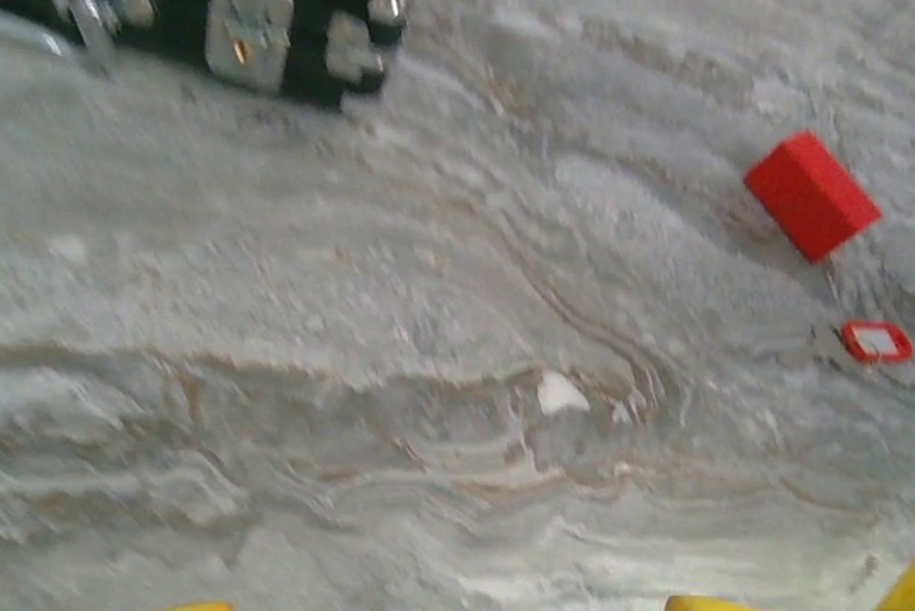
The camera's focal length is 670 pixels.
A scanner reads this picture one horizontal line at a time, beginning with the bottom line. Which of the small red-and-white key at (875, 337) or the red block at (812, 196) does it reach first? The small red-and-white key
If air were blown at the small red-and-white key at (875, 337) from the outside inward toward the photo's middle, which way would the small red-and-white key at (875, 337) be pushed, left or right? Left
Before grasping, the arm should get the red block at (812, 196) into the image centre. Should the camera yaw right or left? Right
